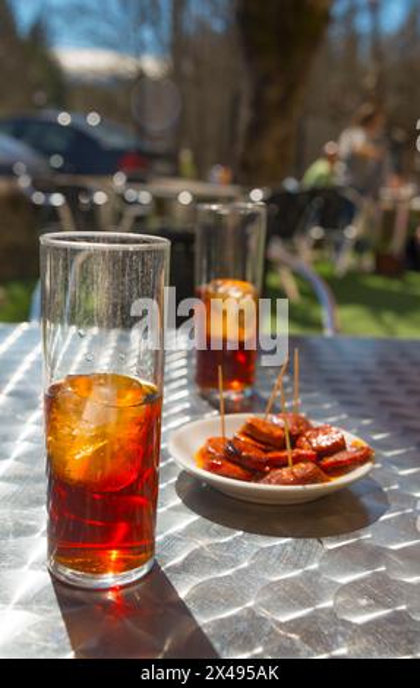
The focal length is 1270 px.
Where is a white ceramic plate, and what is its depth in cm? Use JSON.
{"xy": [243, 489], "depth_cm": 73.6}
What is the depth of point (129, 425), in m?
0.67
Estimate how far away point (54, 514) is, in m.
0.67
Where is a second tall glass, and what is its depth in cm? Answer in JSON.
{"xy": [229, 294], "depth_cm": 99.3}
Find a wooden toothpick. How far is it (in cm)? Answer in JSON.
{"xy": [286, 426], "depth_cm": 77.3}
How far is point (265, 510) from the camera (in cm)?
75.7
